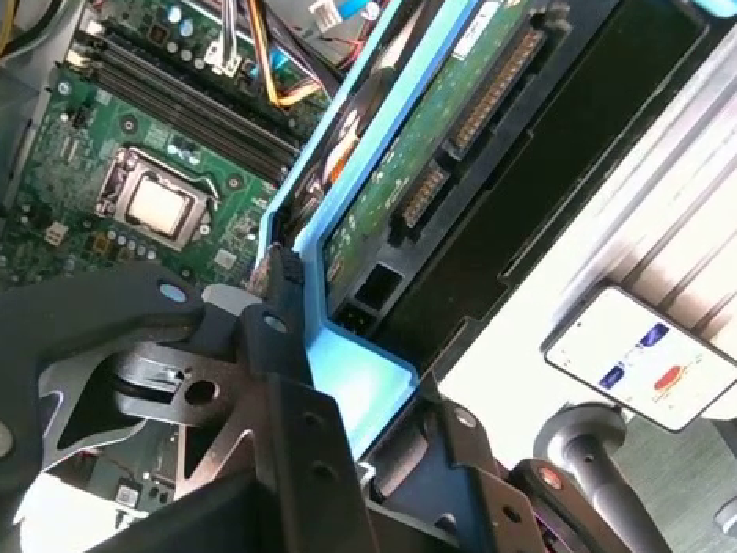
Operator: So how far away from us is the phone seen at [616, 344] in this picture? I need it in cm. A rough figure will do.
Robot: 48 centimeters.
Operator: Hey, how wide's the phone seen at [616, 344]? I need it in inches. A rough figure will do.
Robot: 3 inches.
